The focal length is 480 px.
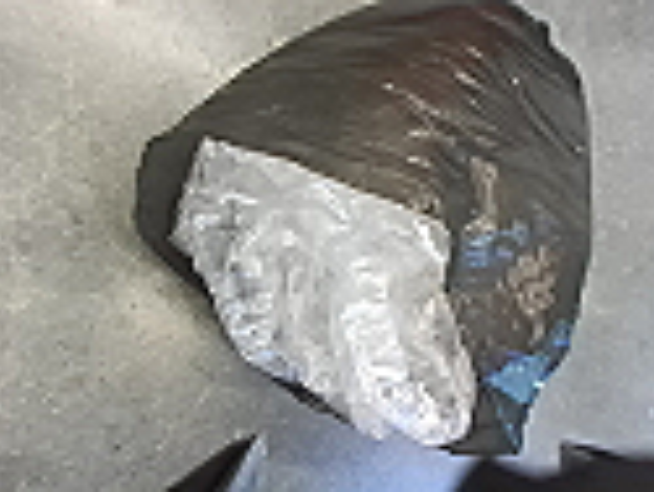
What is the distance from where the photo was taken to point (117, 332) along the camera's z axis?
1.204 feet

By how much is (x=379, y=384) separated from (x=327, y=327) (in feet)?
0.16

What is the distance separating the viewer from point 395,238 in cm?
24.0

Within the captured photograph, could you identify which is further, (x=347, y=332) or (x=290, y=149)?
(x=347, y=332)

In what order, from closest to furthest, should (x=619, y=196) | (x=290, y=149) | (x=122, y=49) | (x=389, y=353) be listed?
(x=290, y=149), (x=389, y=353), (x=122, y=49), (x=619, y=196)

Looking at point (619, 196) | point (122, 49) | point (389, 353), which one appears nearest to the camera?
point (389, 353)

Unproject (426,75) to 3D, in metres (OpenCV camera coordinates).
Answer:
(0.057, -0.099, 0.274)

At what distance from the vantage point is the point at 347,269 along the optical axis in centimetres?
28.0

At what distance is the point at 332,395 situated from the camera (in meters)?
0.33

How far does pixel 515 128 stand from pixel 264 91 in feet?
0.52

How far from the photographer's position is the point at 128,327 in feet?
1.22

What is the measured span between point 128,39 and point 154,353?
0.25 metres

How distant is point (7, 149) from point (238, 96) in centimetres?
18.7

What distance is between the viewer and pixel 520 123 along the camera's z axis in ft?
1.00

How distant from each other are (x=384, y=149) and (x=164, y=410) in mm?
288

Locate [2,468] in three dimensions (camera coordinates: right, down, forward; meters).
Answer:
(-0.226, 0.155, 0.332)

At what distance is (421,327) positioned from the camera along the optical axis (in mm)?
278

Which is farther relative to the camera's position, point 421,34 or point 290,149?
point 421,34

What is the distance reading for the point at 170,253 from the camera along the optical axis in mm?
339

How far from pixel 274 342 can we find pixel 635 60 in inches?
30.14

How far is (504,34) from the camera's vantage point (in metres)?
0.34

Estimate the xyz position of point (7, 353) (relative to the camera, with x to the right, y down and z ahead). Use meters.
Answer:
(-0.223, 0.075, 0.332)

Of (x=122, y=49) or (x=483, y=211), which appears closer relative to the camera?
(x=483, y=211)
